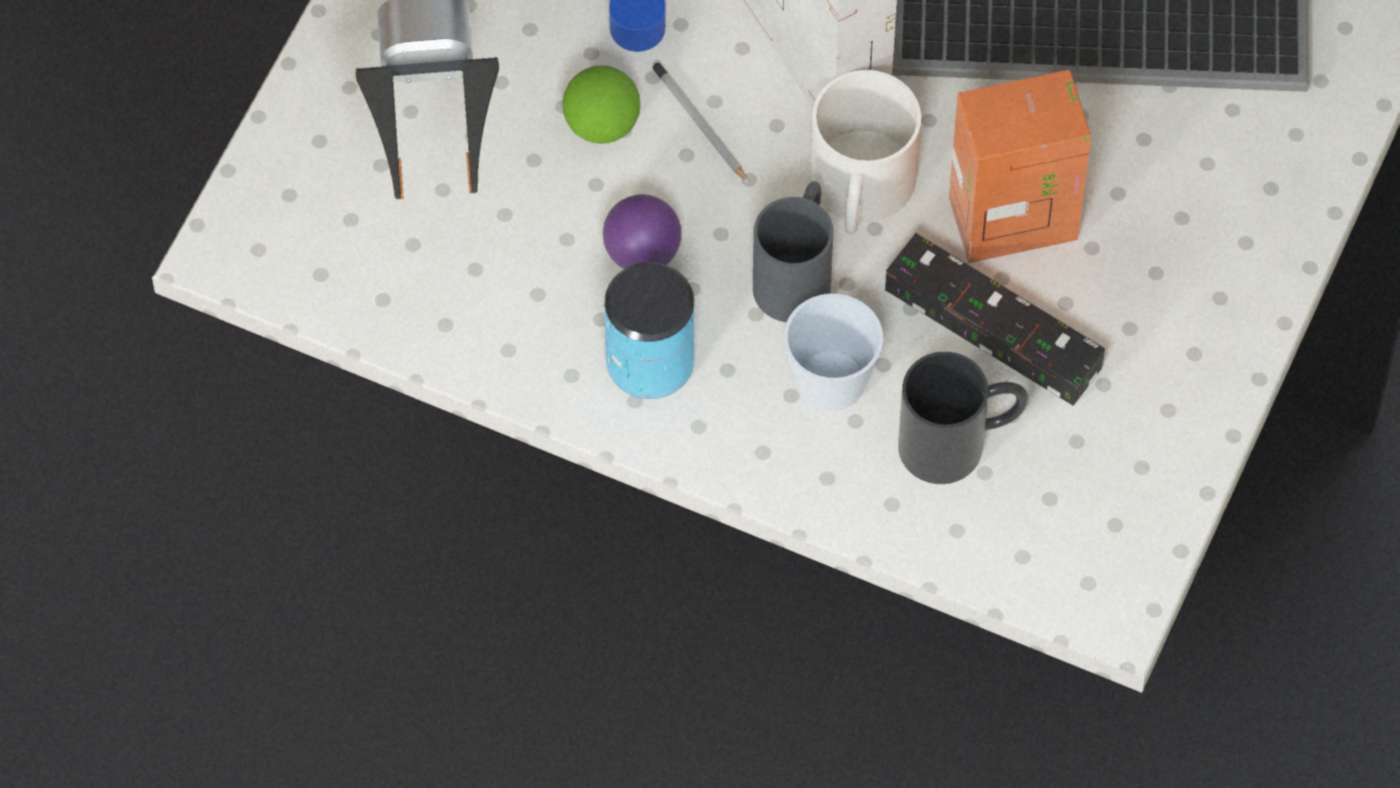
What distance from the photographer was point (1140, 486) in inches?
175.53

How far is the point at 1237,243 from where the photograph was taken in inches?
179.71

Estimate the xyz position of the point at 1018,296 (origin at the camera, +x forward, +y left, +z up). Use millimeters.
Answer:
(4498, -265, 81)

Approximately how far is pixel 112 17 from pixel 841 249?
1450 mm

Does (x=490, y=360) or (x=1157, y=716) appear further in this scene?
(x=1157, y=716)

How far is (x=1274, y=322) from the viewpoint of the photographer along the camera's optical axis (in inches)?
178.33

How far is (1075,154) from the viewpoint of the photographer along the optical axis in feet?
14.54

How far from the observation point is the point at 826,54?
4.52 metres

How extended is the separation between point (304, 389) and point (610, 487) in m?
0.34

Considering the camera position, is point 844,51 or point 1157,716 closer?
point 844,51

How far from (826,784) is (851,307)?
1.01m

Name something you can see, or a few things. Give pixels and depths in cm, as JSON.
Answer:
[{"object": "can", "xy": [649, 330], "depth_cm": 440.1}, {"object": "mug", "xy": [792, 253], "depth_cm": 455.2}]

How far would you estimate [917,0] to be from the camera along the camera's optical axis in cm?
465.6

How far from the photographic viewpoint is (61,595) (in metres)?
5.46

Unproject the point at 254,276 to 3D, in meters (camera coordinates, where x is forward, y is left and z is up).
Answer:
(4.549, 0.375, 0.099)

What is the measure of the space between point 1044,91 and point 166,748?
1.39 m

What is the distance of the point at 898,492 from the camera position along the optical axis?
4.46 meters
